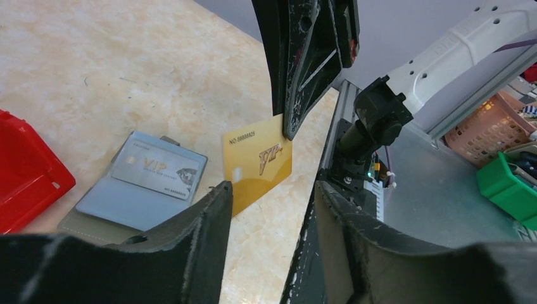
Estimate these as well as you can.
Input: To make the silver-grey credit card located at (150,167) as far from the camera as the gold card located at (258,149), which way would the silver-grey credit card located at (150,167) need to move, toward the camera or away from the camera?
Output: toward the camera
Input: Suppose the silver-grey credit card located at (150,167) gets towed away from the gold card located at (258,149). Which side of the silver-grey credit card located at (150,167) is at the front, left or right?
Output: left
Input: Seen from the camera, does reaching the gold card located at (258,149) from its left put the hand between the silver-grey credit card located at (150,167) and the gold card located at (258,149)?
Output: yes
